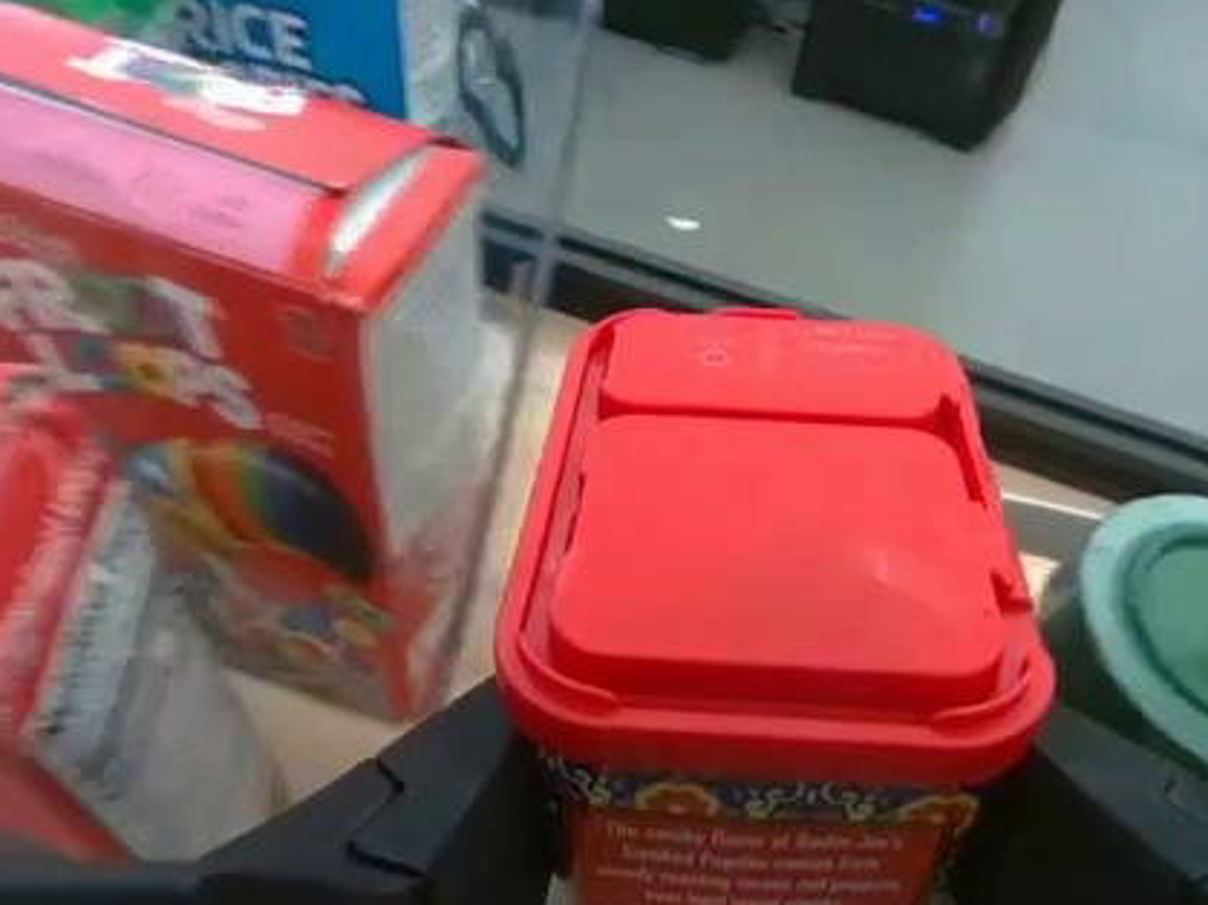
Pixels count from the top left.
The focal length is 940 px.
[request] Quick check: how far is the small red box seen at [183, 232] from the red lid seen at [768, 629]? Answer in a sentence.
[reply] distance from the small red box seen at [183, 232] to the red lid seen at [768, 629] is roughly 3.9 inches
[request] Would you say the red lid seen at [768, 629] is wider than 4 inches? Yes or no?
[reply] no
[request] Which has more distance from the camera: the red lid seen at [768, 629] or the small red box seen at [183, 232]? Answer in a sentence.
[reply] Between the small red box seen at [183, 232] and the red lid seen at [768, 629], the greater distance from the camera belongs to the small red box.
